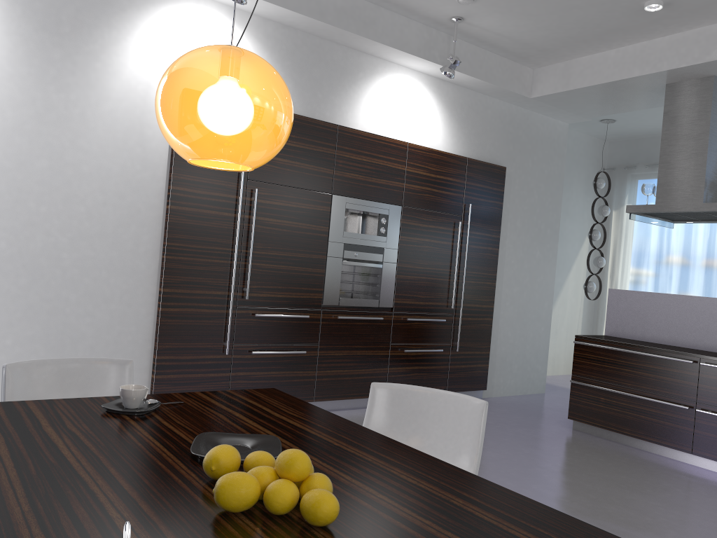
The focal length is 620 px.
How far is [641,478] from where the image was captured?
4316 mm

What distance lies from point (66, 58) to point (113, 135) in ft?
1.84

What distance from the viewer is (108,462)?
4.78ft

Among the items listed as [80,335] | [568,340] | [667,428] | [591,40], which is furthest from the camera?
[568,340]

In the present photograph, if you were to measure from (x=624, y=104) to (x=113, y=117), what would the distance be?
496 centimetres

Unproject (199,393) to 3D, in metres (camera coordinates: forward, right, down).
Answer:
(2.26, -0.58, 0.45)

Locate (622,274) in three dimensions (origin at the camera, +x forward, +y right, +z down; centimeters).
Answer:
(897, 381, 8)

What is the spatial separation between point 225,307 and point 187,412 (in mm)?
2881

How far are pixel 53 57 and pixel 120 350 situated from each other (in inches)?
79.5

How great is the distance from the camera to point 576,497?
12.5 ft

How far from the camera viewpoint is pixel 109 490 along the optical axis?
1.29m

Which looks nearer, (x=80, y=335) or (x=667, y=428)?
(x=80, y=335)

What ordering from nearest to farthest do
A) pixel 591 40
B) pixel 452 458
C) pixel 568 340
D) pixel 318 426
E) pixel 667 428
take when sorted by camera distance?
1. pixel 318 426
2. pixel 452 458
3. pixel 667 428
4. pixel 591 40
5. pixel 568 340

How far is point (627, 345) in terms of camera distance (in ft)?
17.1

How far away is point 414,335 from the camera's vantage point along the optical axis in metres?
6.00

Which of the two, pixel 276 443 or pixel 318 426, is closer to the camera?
pixel 276 443

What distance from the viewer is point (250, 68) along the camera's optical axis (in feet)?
4.96

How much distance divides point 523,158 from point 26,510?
646cm

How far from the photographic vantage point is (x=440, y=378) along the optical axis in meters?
6.24

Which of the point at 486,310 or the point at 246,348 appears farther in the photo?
the point at 486,310

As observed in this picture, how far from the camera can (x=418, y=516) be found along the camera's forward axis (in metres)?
1.30

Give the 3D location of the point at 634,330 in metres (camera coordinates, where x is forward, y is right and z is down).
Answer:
(5.67, 2.52, 0.57)

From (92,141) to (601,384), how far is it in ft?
14.7
